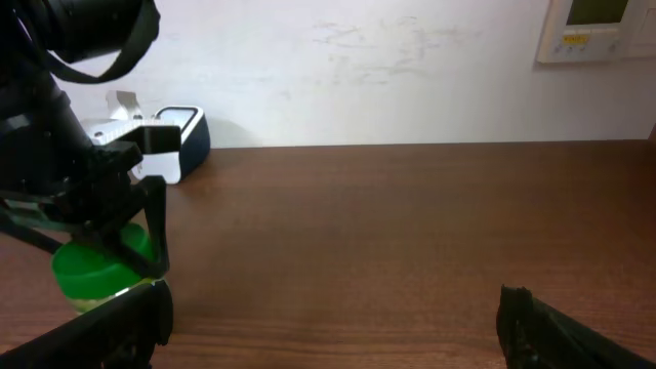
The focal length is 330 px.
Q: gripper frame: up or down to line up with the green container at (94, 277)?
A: down
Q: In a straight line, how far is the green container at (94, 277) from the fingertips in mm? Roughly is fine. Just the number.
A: 213
